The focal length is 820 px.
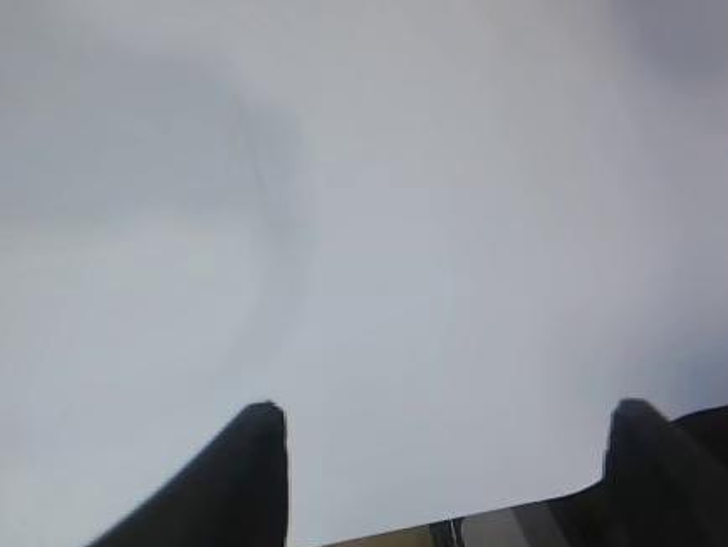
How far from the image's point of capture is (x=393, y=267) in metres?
0.339

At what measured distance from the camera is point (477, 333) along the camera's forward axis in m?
0.341

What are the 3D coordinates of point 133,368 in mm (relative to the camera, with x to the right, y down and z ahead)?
(-93, 38, 346)

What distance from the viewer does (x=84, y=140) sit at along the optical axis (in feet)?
1.101

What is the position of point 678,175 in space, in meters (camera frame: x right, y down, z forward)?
(0.130, -0.041, 0.332)

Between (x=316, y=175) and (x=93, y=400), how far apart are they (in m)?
0.128

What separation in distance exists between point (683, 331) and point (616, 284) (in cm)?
3.5

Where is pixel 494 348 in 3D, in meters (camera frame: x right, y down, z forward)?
(0.054, 0.031, 0.342)

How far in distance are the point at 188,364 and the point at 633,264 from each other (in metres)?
0.188

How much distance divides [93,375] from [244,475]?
0.267m

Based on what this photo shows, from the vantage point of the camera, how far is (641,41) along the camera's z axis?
0.326 m

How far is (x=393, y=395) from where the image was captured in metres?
0.344

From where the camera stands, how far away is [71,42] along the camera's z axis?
0.332m

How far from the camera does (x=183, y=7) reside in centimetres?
32.9

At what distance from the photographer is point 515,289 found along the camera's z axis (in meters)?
0.339

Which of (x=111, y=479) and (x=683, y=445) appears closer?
(x=683, y=445)

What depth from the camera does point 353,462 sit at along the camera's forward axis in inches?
13.70

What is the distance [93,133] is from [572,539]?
1.849 ft

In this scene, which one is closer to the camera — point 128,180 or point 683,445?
point 683,445

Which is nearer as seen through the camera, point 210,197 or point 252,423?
point 252,423

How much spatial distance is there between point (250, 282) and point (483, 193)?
0.102m
